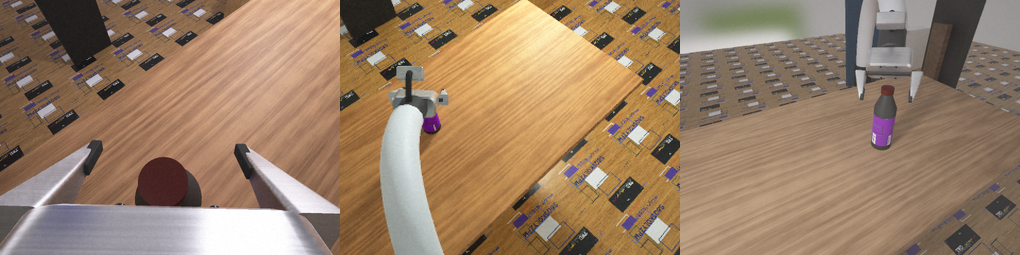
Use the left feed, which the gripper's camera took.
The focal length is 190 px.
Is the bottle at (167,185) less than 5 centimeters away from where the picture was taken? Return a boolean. false
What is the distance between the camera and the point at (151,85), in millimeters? The point at (151,85) sits about 374 millimeters away.
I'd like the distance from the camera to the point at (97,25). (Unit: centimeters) 141.5 centimeters from the camera.
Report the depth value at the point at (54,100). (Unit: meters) 1.336 meters from the camera.
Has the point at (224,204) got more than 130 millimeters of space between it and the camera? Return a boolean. true
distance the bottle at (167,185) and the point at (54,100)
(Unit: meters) Estimated: 1.469 meters.
